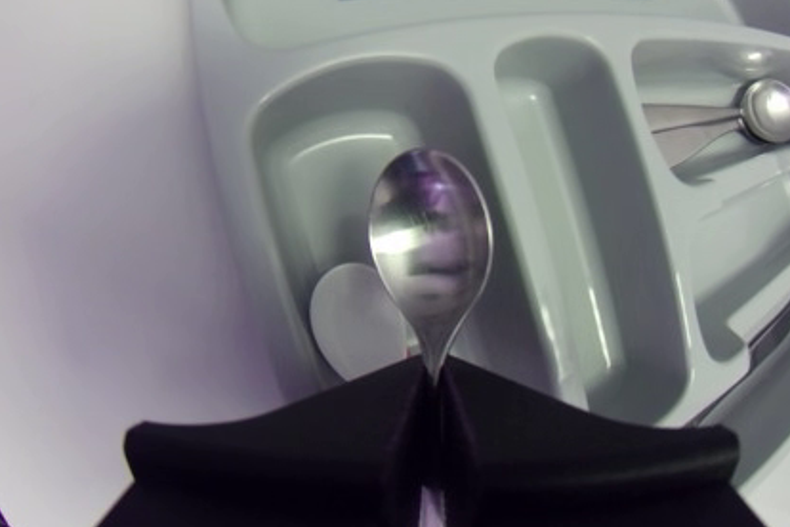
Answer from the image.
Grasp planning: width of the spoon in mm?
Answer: 26 mm
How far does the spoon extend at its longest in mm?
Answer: 40 mm
